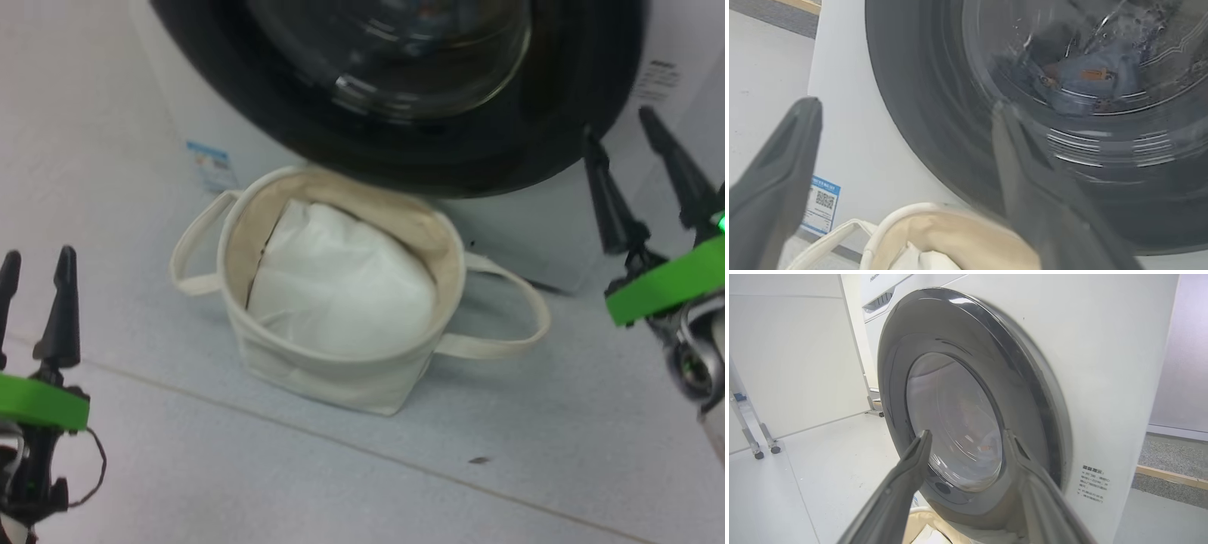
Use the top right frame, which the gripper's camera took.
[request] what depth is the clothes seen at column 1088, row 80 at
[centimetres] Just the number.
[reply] 54
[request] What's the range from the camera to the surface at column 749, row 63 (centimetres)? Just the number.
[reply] 104
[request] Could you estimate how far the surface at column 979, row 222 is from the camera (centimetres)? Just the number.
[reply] 58
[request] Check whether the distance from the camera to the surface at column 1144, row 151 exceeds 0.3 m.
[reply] Yes.
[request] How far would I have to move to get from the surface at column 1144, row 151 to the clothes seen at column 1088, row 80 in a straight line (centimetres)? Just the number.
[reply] 10
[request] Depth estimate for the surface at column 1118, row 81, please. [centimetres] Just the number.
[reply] 54
